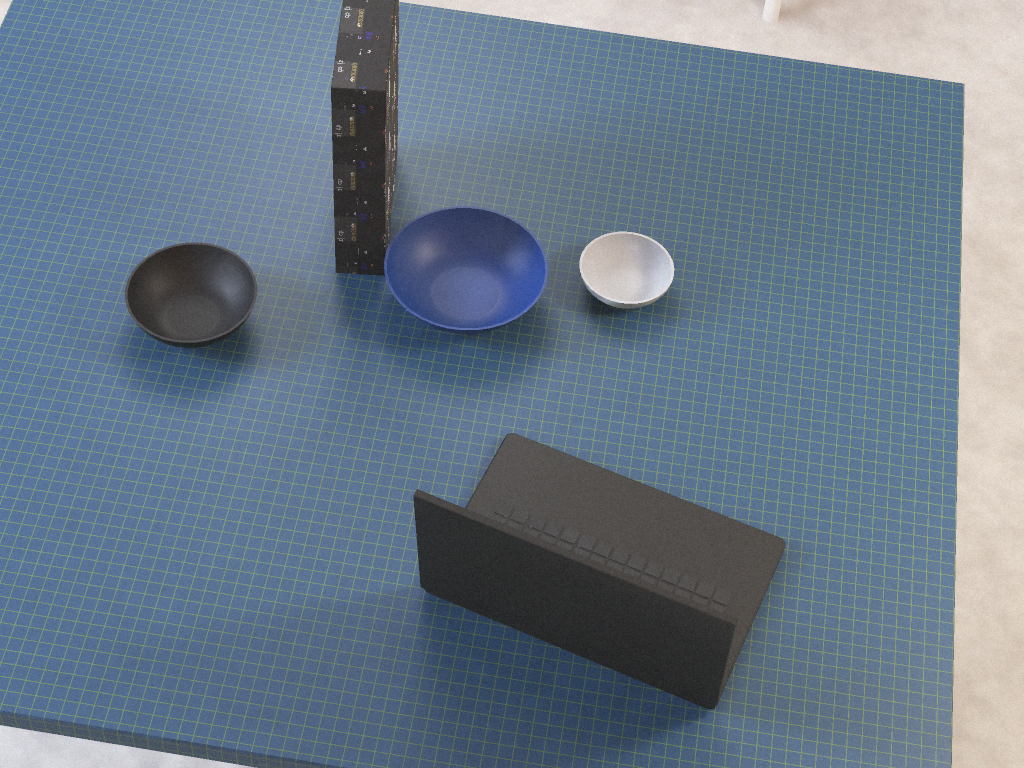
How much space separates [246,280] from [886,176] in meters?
0.798

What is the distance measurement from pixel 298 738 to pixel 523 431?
1.441ft

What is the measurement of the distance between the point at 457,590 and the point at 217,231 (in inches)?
22.99

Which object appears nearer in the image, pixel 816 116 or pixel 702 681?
pixel 702 681

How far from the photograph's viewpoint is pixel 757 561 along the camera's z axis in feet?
6.827

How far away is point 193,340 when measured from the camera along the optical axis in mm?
2177

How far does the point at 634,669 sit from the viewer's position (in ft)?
6.498

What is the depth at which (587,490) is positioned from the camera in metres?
2.124

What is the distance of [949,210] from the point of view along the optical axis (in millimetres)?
2420

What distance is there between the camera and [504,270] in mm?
2312

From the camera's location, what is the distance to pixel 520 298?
227.8 centimetres

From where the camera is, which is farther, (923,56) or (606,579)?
(923,56)

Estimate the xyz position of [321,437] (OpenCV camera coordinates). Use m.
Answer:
(-0.207, 0.058, 2.163)

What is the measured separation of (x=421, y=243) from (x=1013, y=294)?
1259mm

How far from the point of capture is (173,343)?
2.180 meters

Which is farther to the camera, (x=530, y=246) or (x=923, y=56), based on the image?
(x=923, y=56)

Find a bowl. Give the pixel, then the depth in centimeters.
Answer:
(626,269), 232.9 centimeters

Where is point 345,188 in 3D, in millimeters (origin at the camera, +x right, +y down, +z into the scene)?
(-183, -215, 2193)
